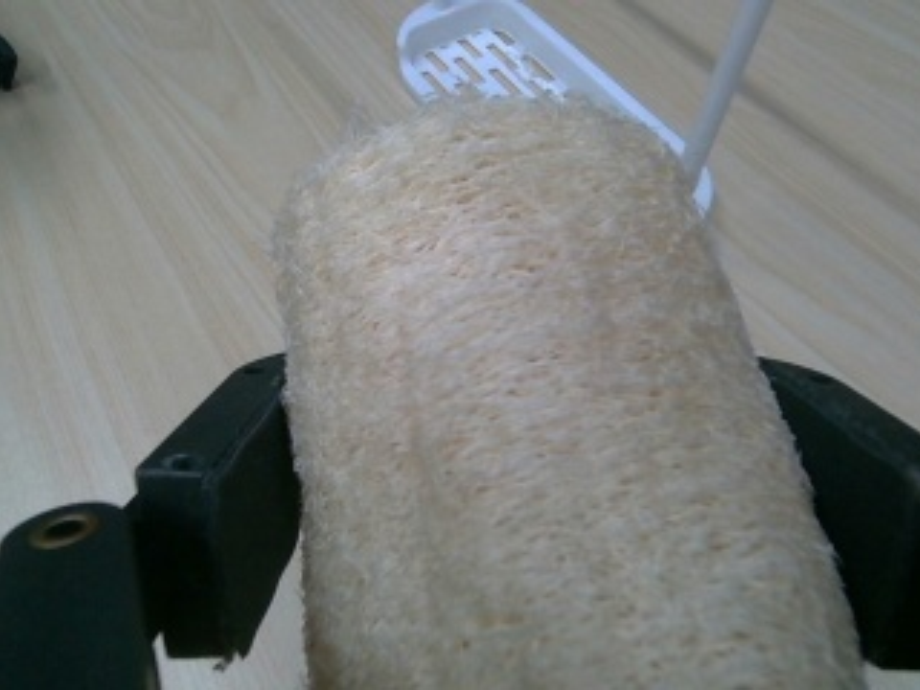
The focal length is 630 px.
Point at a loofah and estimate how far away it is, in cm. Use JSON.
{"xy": [533, 418], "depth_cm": 6.1}
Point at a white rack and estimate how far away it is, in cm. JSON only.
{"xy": [490, 50], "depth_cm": 29.0}
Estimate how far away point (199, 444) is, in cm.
7.1
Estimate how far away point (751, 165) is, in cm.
25.6
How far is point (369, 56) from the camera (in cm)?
29.4
